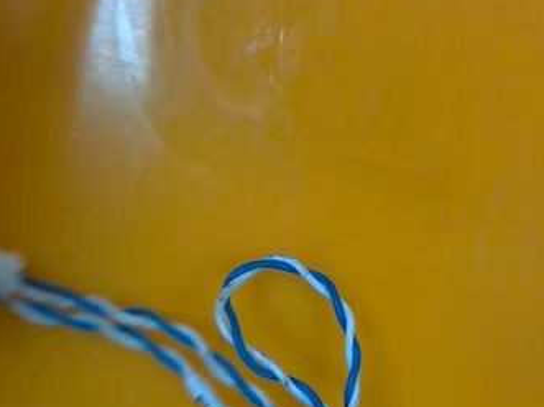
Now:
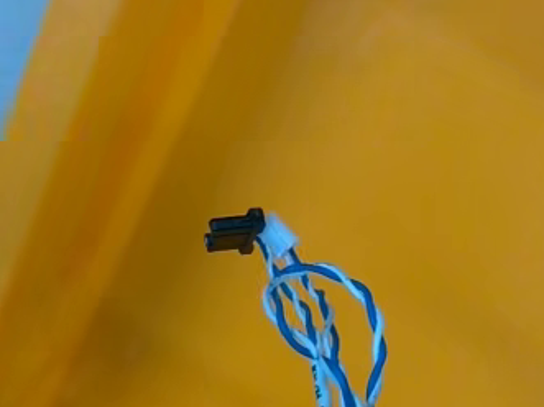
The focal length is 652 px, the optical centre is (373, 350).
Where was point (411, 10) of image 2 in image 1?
[245, 149]
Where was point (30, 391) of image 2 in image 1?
out of view
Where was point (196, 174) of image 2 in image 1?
out of view
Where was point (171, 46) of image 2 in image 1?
out of view
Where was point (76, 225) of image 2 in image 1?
out of view
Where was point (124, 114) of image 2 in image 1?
out of view
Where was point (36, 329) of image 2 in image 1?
out of view
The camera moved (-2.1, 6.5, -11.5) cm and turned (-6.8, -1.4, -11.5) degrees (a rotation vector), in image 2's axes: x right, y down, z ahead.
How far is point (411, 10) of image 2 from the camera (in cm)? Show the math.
Match in image 1: (245, 149)
Lens distortion: small
Corrected for the turn = (245, 149) rotated by (6.8, 1.4, 11.5) degrees = (308, 41)
Parallax in x = 308 - 411 = -103 px
Pixels from centre = 308 - 373 = -65 px
Depth = (focal length · move right - pixels from centre · move ahead) / parallax = (652 · (-2.1) - (-65) · (-11.5)) / (-103) = (-1369.2 - 747.5) / (-103) = -2116.7 / (-103) = 20.6 cm
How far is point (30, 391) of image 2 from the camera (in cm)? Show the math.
Match in image 1: out of view, so can't triangulate
Estimated depth ≈ 23.8 cm
